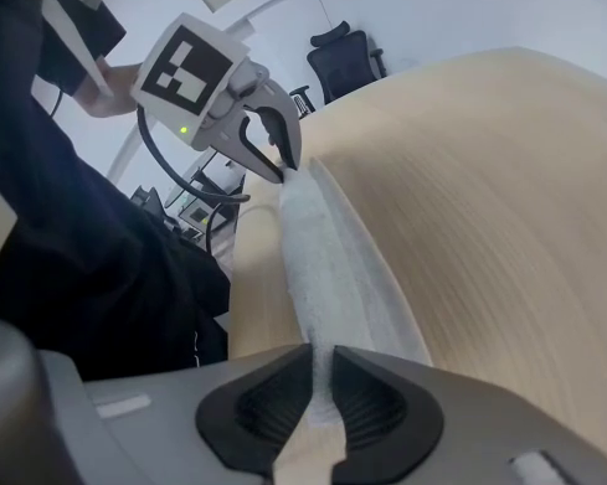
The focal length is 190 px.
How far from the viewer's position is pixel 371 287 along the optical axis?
0.139m

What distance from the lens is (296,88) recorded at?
1473 millimetres

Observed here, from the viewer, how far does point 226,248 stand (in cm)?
196.4

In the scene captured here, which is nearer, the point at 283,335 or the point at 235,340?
the point at 283,335

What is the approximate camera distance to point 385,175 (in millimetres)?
203

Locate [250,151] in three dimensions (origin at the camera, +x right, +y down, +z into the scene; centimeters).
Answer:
(-6.0, -10.1, 19.8)

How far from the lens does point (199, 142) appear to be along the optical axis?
0.536ft

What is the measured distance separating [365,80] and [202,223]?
2.130 m

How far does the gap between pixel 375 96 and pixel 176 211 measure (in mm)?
2481

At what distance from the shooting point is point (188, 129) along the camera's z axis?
142 mm

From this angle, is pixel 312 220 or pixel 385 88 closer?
pixel 312 220

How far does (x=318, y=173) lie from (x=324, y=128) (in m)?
0.182

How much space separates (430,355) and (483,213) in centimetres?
12.5

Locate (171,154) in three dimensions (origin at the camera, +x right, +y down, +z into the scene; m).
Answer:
(-1.556, -1.037, 1.904)

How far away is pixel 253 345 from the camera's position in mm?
182

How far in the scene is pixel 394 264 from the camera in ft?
0.476

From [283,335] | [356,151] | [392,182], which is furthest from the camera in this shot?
[356,151]

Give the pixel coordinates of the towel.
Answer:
(323, 252)
